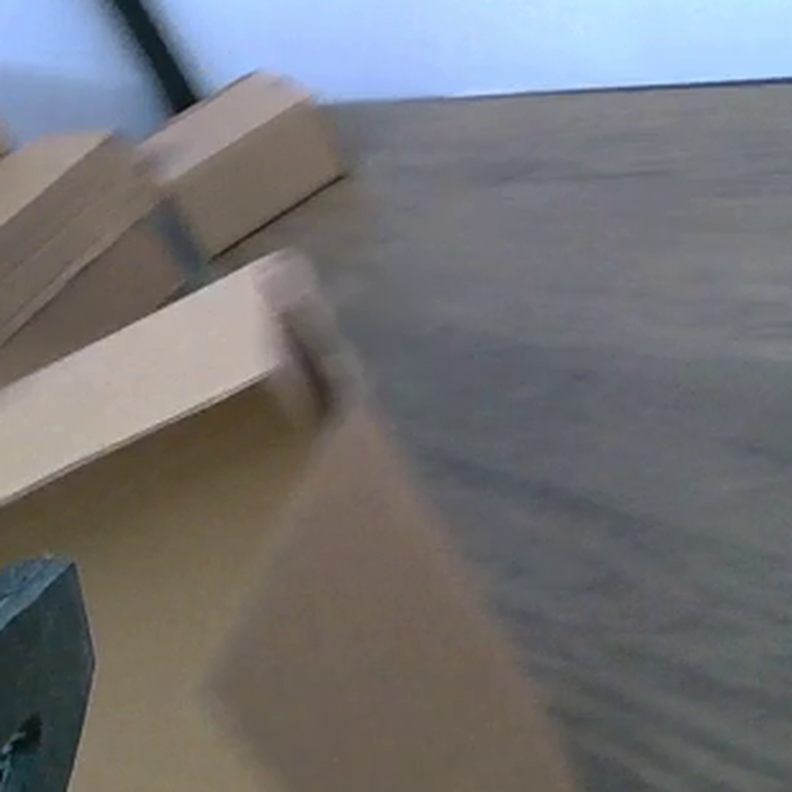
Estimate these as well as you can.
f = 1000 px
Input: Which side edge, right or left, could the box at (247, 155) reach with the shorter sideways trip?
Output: left
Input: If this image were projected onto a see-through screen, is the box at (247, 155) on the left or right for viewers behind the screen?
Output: right
